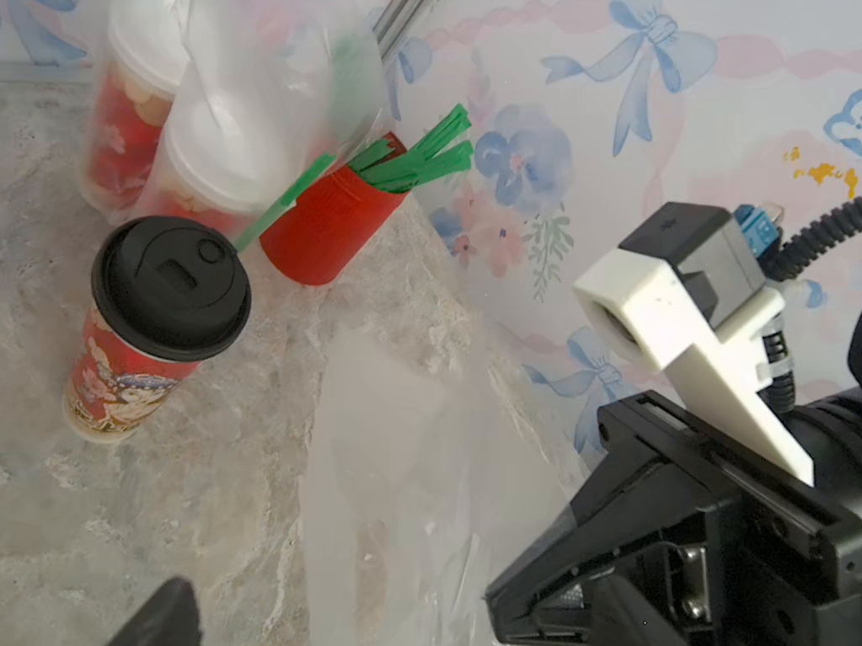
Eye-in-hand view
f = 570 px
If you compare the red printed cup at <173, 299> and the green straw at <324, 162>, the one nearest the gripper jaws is the red printed cup.
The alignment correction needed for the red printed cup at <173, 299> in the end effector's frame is 0.125 m to the left and 0.060 m down.
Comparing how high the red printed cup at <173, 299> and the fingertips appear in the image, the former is higher.
